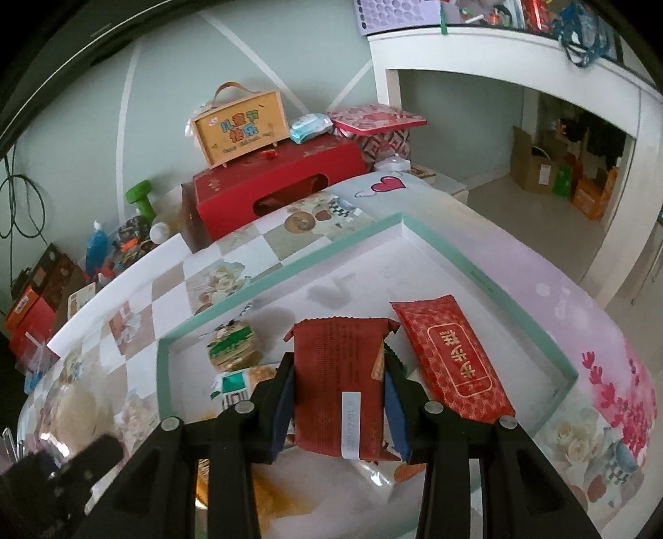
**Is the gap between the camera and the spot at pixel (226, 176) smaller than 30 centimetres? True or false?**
false

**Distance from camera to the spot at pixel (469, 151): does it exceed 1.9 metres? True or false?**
false

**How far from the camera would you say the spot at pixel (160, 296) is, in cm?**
roughly 28.9 centimetres

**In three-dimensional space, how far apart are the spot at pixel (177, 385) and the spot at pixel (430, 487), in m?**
roughly 0.242 metres

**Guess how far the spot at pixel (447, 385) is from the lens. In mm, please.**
roughly 142 millimetres

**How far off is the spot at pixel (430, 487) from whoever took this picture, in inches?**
roughly 1.8 inches

